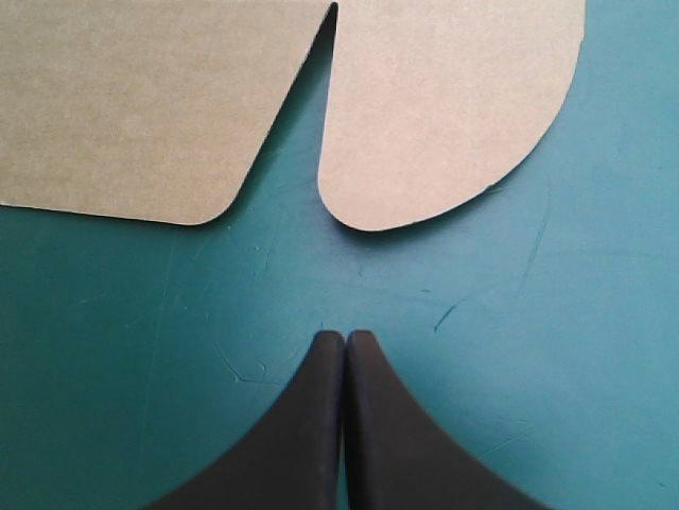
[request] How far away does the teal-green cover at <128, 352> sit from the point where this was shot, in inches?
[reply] 8.1
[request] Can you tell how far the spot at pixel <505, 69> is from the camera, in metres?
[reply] 0.206
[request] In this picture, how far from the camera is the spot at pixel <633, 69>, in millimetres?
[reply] 204
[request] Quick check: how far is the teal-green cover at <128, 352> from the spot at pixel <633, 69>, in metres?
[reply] 0.223
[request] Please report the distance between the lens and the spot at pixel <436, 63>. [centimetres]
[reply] 21.0
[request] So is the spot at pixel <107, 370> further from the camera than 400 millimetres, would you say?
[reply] no
